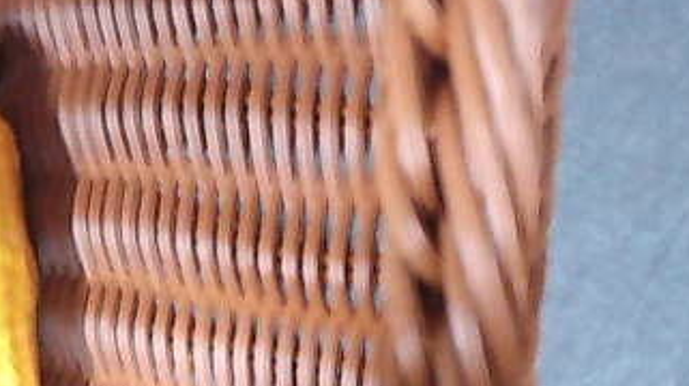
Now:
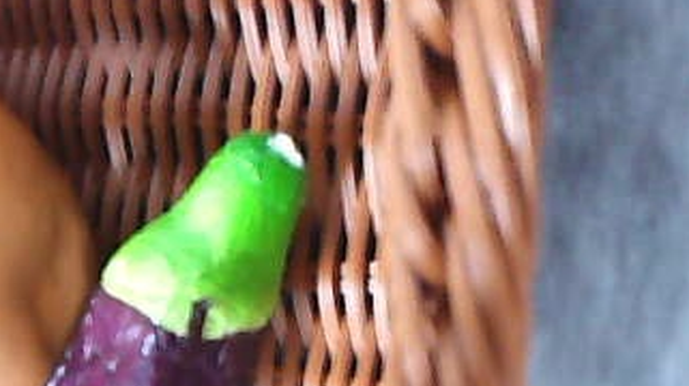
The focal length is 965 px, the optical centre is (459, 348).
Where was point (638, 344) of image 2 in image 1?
out of view
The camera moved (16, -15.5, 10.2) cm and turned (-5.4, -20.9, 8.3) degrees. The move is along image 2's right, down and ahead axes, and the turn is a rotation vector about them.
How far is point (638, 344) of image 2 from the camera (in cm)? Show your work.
Same point in image 1: out of view, so can't triangulate
Depth ~ 15.5 cm
